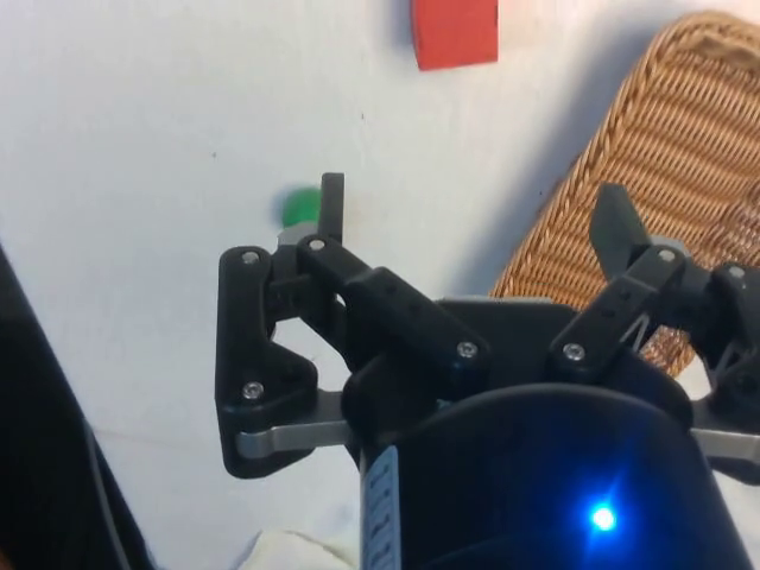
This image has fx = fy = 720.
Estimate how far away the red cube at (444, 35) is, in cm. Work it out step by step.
Actual size ≈ 5.1 cm
Edge pixels: (413, 35), (498, 35)
Size in the image = 498 - 413 = 85 px
Distance = focal length * actual size / size in the image = 720 * 5.1 / 85 = 43.2 cm
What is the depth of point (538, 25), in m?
0.490
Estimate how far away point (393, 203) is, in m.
0.573
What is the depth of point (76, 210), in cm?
56.2
